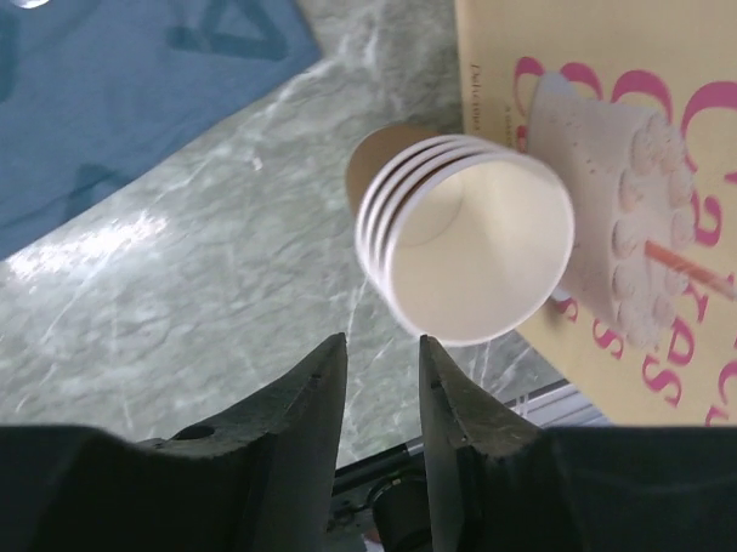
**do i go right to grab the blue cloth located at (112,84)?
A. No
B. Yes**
A

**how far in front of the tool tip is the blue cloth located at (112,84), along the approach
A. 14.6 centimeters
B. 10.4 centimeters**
A

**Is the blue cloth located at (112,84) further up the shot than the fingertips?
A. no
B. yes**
B

